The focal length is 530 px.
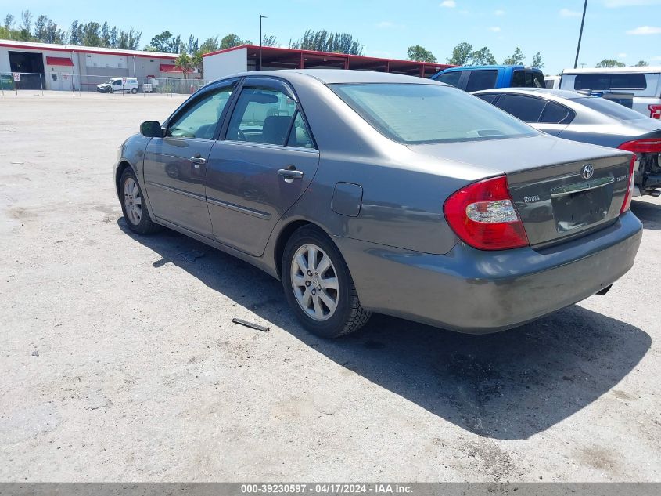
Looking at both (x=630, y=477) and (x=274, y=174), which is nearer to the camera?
(x=630, y=477)

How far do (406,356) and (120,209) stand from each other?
4.93 meters

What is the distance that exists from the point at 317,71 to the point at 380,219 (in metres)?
1.54

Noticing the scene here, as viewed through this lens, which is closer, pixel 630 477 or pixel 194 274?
pixel 630 477

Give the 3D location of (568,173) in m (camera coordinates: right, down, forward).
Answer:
(1.29, -0.40, 2.89)

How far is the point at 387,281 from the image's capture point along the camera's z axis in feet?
9.70

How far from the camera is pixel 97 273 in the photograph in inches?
182

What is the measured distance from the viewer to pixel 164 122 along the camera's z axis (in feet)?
16.7

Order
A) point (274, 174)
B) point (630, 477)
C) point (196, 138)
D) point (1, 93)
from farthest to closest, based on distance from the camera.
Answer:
point (1, 93)
point (196, 138)
point (274, 174)
point (630, 477)

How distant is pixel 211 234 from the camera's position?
4.40 meters

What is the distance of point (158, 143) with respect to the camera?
16.4ft

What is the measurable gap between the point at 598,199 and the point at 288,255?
196 centimetres

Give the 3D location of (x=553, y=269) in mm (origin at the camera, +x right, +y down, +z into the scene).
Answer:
(1165, 110, 2791)

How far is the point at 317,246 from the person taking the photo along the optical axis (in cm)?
337

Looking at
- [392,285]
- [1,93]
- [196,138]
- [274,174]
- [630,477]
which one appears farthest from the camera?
[1,93]

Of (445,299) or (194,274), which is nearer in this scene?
(445,299)

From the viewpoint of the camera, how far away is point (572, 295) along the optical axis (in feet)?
9.72

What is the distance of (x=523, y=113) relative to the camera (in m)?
7.34

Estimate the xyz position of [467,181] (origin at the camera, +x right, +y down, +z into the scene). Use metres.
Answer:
(0.68, -0.33, 2.63)

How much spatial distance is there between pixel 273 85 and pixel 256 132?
0.37 m

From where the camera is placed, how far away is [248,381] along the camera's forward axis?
119 inches

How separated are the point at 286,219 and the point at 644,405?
232cm

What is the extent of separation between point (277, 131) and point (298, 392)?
5.99 feet
